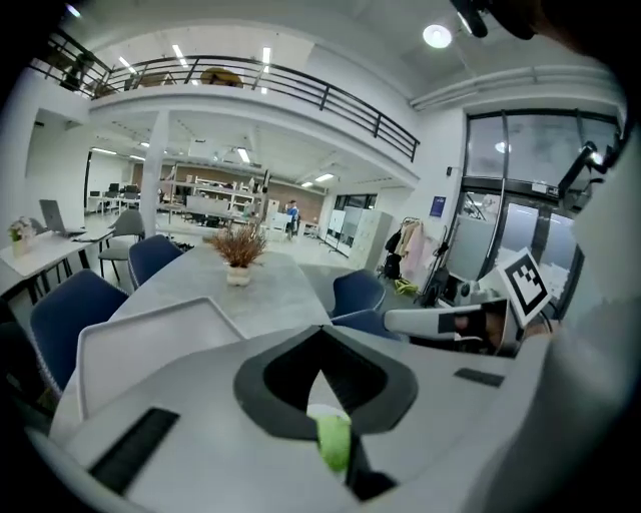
Q: Work out which of the spot at (346, 230) and the spot at (428, 277) is closer to the camera.
A: spot at (428, 277)
Q: What's the z-distance of the spot at (435, 172) from the camera in m?
A: 2.53
Q: Can you estimate how far the spot at (428, 277) is from the spot at (346, 230) in m?
A: 3.43
Q: From this vantage point, how far off is the spot at (194, 343) in m?
A: 0.25
Q: i need the depth for the spot at (364, 144)
(in m)
A: 2.32
Q: Say which is more distant from the camera: the spot at (414, 291) or the spot at (440, 242).
A: spot at (414, 291)
